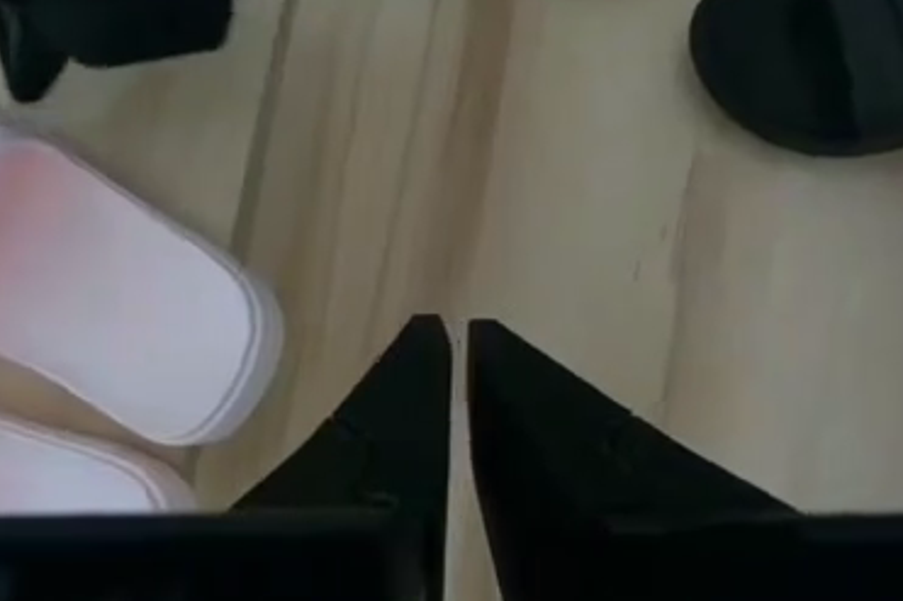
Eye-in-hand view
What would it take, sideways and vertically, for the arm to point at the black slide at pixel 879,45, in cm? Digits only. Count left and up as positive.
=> [-21.9, 1.0]
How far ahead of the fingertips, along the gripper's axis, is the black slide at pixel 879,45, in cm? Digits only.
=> 27.4
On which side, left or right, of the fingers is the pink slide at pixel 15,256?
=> left
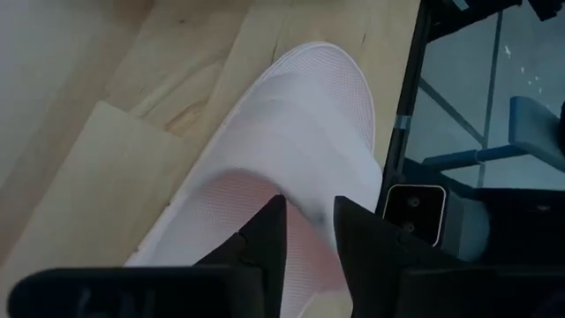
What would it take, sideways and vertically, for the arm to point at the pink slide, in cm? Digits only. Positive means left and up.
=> [0.8, 0.8]
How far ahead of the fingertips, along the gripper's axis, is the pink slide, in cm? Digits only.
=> 5.4
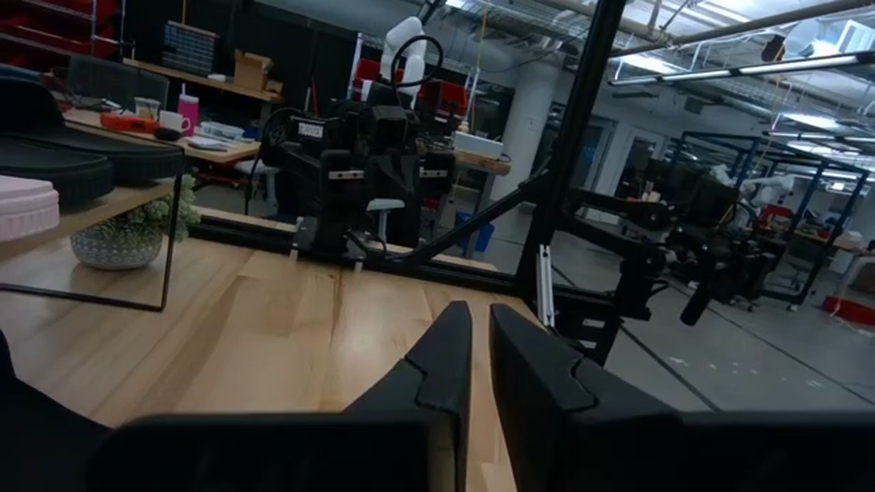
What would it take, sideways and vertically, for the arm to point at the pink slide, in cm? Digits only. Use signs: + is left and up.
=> [21.9, 0.5]
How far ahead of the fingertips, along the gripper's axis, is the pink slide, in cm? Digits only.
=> 12.1
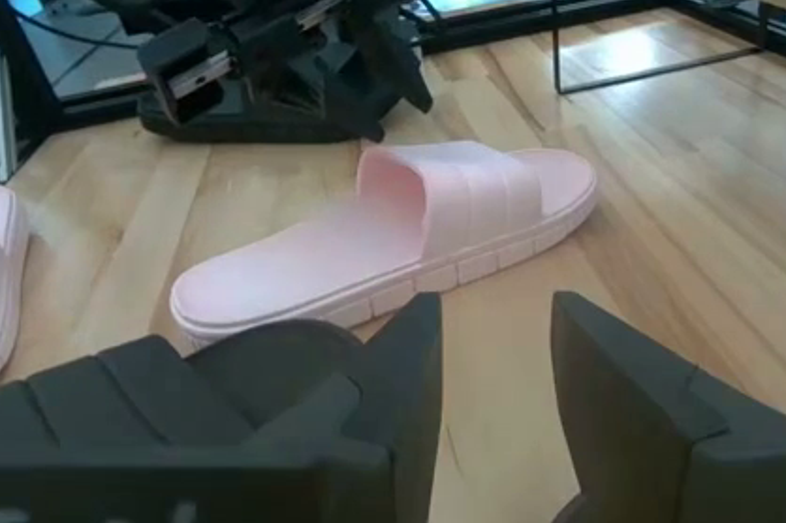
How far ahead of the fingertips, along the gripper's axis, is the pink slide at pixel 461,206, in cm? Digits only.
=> 20.6
